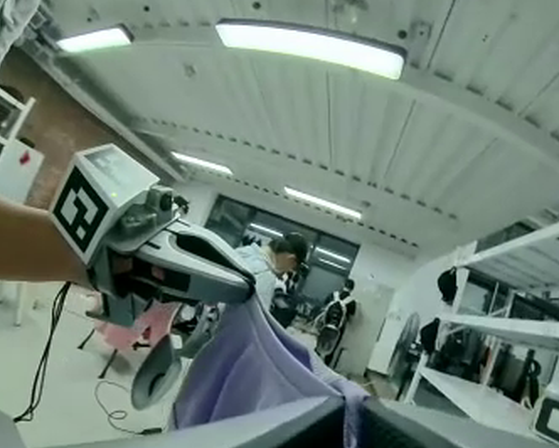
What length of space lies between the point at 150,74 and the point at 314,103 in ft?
5.953

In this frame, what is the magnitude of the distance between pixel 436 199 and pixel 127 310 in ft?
9.627

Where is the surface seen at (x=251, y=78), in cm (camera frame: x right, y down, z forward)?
(-28.2, -125.7, 219.1)

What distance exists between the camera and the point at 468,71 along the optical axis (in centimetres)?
119.7

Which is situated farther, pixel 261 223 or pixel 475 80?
pixel 261 223

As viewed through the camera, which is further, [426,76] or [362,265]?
[362,265]

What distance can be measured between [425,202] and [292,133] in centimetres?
167.2

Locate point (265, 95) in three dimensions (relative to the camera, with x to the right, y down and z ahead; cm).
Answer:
(-16.6, -117.0, 232.6)

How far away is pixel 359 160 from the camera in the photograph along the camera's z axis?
2577 mm

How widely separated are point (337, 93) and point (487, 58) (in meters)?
1.109

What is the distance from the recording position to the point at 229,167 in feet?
13.354

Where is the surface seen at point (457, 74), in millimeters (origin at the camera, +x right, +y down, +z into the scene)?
(1020, -997, 1269)

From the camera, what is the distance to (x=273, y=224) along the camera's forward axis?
485.5 centimetres

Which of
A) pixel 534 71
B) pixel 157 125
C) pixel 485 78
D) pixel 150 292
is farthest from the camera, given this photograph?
pixel 157 125

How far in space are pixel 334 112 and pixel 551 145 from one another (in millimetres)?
1735

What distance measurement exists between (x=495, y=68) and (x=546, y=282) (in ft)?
4.318

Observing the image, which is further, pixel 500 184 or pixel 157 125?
pixel 157 125

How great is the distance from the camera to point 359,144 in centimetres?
234.8

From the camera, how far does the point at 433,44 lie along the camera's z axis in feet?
3.931

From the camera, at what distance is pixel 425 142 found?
189.7 centimetres

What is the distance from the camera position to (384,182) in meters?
2.705

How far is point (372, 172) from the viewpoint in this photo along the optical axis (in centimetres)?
265.6

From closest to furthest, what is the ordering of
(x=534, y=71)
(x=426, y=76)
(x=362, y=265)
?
(x=534, y=71) < (x=426, y=76) < (x=362, y=265)
